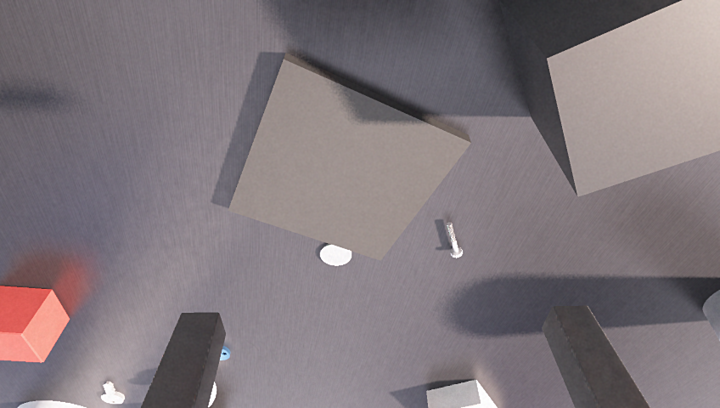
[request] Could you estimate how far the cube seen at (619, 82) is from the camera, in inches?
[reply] 5.0 inches.
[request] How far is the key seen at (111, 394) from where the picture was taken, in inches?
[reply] 15.3 inches.
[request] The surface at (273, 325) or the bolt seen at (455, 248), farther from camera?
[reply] The surface at (273, 325).
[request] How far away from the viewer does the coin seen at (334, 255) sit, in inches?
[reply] 10.4 inches.
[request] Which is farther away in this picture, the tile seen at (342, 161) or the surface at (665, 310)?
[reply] The surface at (665, 310).
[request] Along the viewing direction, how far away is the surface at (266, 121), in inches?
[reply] 7.8 inches.
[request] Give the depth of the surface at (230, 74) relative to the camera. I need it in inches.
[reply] 7.4 inches.
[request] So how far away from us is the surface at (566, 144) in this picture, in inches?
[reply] 5.6 inches.
